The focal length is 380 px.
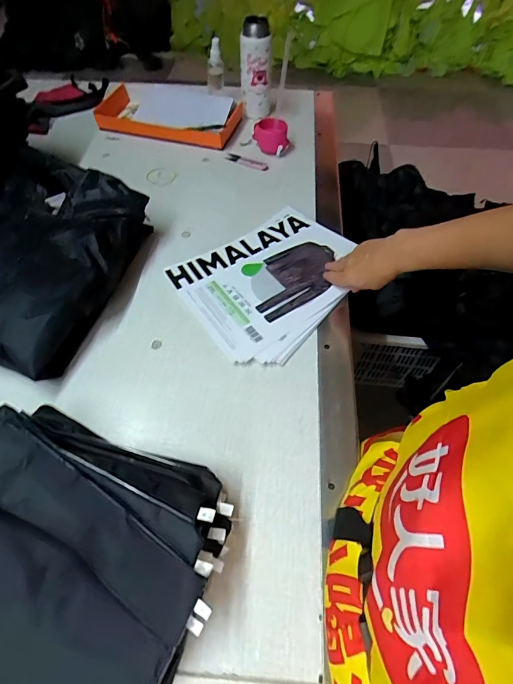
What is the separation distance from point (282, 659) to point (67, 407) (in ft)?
1.245

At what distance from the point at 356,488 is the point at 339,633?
125mm

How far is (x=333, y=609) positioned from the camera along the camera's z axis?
0.338 meters

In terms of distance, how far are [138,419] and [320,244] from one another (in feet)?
1.397

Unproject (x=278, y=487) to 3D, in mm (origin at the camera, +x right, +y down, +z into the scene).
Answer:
(26, 173, 451)

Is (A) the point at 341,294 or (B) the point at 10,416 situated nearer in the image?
(B) the point at 10,416

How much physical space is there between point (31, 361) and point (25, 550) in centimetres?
22.7

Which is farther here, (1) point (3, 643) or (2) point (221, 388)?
(2) point (221, 388)

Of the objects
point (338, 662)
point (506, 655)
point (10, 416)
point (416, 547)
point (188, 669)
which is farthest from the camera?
point (10, 416)

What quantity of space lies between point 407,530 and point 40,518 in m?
0.343

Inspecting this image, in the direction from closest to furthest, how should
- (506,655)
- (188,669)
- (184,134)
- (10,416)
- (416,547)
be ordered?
(506,655), (416,547), (188,669), (10,416), (184,134)

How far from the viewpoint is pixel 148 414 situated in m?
0.498

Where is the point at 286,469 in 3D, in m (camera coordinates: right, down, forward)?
(0.036, 0.155, 0.461)

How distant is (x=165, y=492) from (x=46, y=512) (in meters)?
0.120

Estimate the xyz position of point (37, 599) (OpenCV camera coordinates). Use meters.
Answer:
(-0.205, 0.240, 0.355)

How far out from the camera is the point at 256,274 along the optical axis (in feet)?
2.080

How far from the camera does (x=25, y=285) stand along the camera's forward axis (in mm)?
520

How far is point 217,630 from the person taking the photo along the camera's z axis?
37.4cm

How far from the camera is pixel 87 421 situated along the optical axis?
49.5 cm

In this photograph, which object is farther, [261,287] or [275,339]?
[261,287]

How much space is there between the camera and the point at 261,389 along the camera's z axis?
0.518m

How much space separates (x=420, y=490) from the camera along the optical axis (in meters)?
0.242

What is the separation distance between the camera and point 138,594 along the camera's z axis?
1.116ft
